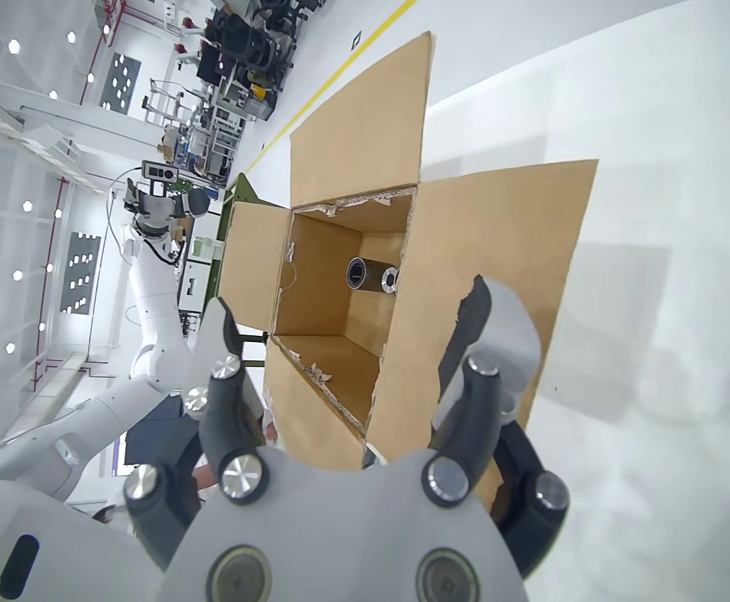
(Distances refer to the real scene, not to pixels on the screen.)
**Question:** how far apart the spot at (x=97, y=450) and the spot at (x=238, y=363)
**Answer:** 0.61 m

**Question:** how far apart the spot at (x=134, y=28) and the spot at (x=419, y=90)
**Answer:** 8.31 m

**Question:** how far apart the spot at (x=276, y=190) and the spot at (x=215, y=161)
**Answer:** 3.11 m

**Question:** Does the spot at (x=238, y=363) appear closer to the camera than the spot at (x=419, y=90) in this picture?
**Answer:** yes

